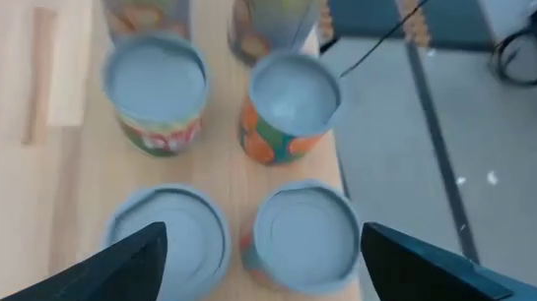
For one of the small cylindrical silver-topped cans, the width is 2 inches.
